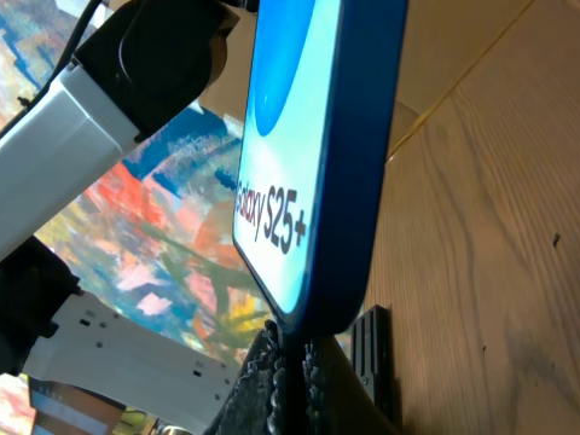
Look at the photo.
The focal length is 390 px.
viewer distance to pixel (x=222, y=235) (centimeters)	104.8
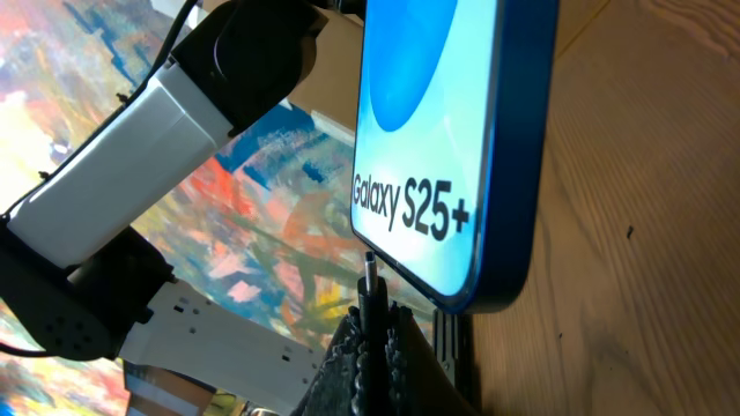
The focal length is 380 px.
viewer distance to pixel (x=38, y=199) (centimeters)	25.0
